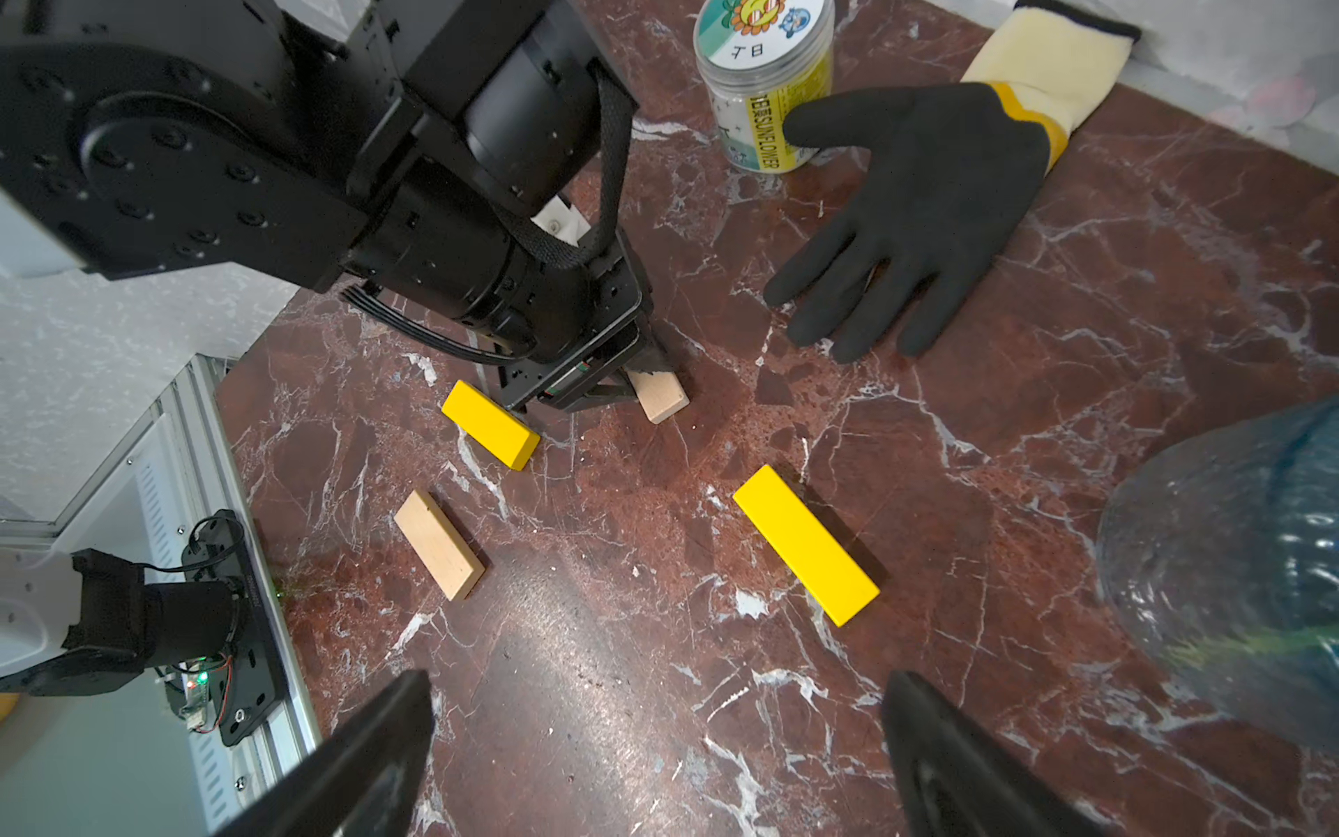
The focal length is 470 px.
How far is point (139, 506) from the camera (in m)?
0.536
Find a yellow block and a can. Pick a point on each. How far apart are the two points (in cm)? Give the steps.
Yellow block: at (778, 513), depth: about 28.3 cm
Can: at (760, 42), depth: about 28.0 cm
Offset across the image: about 26.2 cm
Depth offset = 28.3 - 28.0 = 0.3 cm
Distance = sqrt(offset across the image^2 + depth offset^2) = sqrt(26.2^2 + 0.3^2) = 26.2 cm
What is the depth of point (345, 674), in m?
0.385
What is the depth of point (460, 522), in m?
0.381
